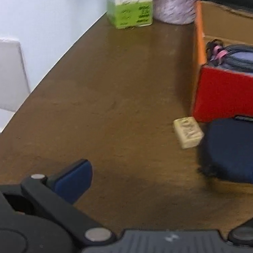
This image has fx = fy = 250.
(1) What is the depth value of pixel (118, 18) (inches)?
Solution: Depth: 16.7 inches.
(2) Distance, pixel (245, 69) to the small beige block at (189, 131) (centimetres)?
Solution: roughly 14.9 centimetres
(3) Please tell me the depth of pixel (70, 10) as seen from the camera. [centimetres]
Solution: It's about 62.4 centimetres away.
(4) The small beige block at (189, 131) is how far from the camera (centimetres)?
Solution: Estimated at 24.3 centimetres.
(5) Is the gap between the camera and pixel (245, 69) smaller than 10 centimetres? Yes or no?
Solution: no
